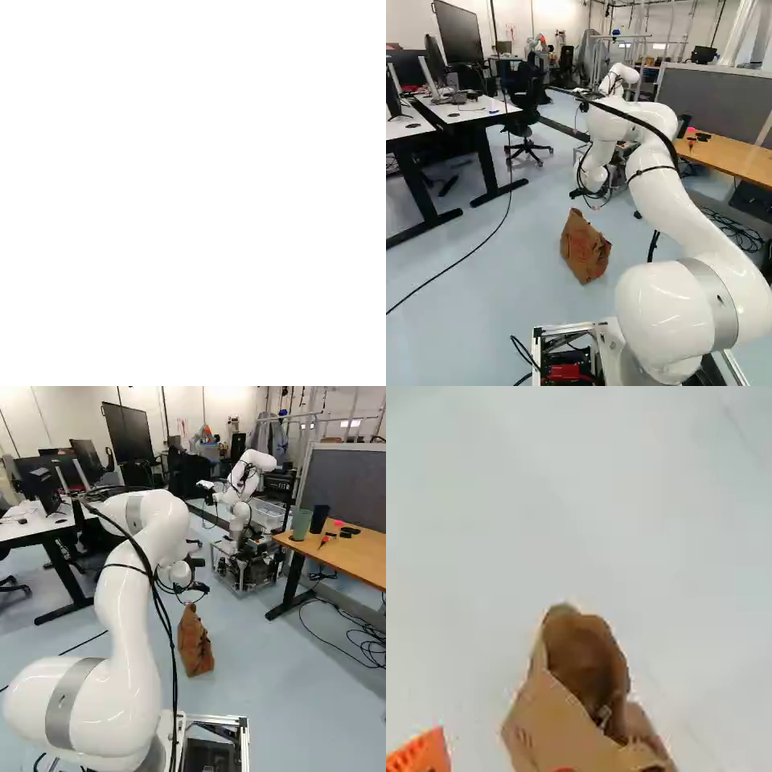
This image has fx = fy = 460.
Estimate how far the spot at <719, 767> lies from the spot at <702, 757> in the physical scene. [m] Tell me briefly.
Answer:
Roughly 0.027 m in a straight line.
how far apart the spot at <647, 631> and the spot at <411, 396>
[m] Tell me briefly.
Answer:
Close to 0.554 m.
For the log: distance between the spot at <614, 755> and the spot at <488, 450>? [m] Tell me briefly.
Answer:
About 0.597 m apart.
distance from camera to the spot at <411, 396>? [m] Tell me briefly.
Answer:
Roughly 0.838 m from the viewpoint.
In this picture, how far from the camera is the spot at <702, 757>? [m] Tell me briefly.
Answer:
Approximately 0.588 m.
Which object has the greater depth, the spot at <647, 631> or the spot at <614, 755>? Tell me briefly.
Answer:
Looks like the spot at <647, 631>.
